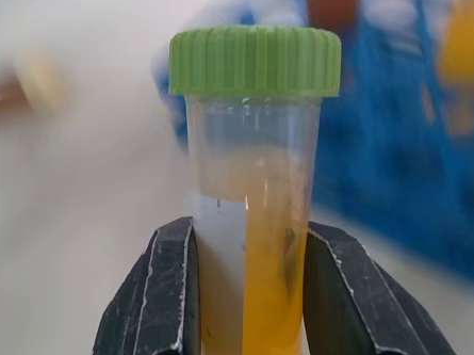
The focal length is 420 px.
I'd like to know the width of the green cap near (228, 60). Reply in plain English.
A gripper closing on the green cap near (228, 60) needs an opening of about 1.2 cm.

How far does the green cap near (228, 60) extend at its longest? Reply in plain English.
Based on the photo, the length of the green cap near (228, 60) is estimated at 3.3 cm.

